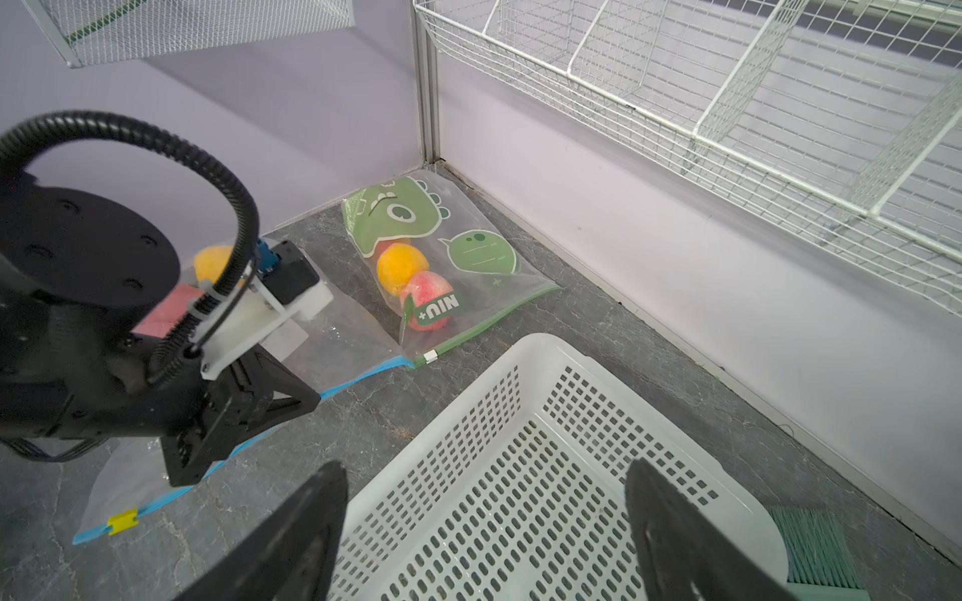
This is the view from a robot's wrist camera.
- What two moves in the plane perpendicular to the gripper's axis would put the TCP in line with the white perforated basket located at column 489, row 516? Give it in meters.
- right by 0.004 m / down by 0.260 m
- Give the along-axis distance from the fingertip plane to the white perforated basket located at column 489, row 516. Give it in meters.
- 0.151 m
